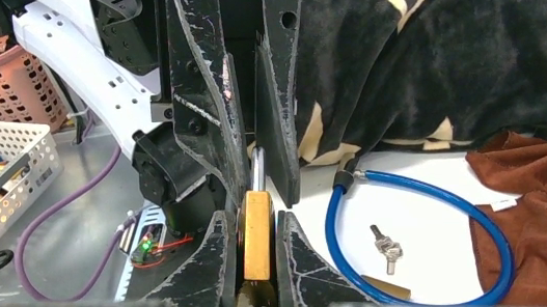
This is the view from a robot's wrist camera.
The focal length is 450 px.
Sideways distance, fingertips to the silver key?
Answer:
Right 13.3 centimeters
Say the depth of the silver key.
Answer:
47.9 centimeters
